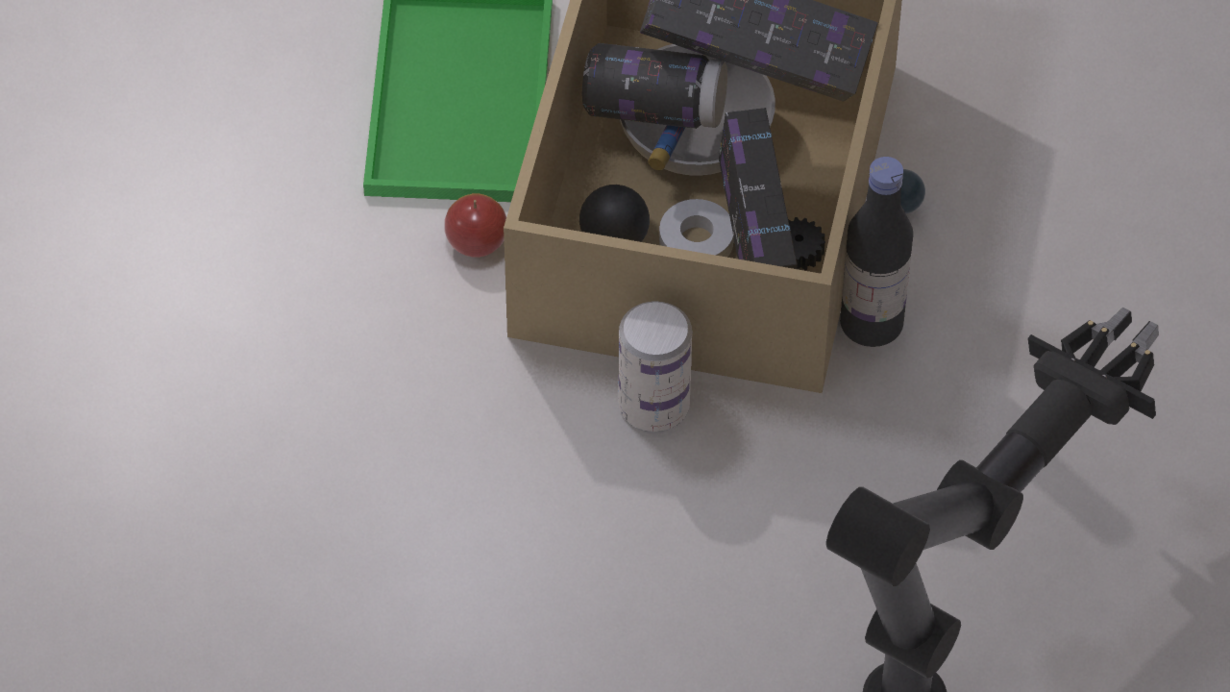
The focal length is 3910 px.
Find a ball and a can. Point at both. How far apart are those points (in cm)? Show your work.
Ball: at (615, 213), depth ~ 366.9 cm
Can: at (654, 366), depth ~ 351.5 cm
Gap in the image plane ~ 14.7 cm
Depth gap = 366.9 - 351.5 = 15.4 cm
Straight-line distance = sqrt(gap in the image plane**2 + depth gap**2) = sqrt(14.7**2 + 15.4**2) = 21.3 cm
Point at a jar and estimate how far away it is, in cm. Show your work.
Pixel: (654, 86)
Edge pixels: (584, 78), (726, 95)
Size in pixels = sqrt((726 - 584)**2 + (95 - 78)**2) = 143 px
True size ~ 13.5 cm
Depth = focal length * true size / size in pixels = 3910 * 13.5 / 143 = 369.1 cm
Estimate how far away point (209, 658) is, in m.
3.464
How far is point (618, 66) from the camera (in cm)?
369.3
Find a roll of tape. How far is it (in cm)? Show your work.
Pixel: (698, 218)
Edge pixels: (661, 219), (732, 231)
Size in pixels = sqrt((732 - 661)**2 + (231 - 219)**2) = 72 px
True size ~ 6.9 cm
Depth = focal length * true size / size in pixels = 3910 * 6.9 / 72 = 374.7 cm
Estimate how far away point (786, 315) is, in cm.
354.4
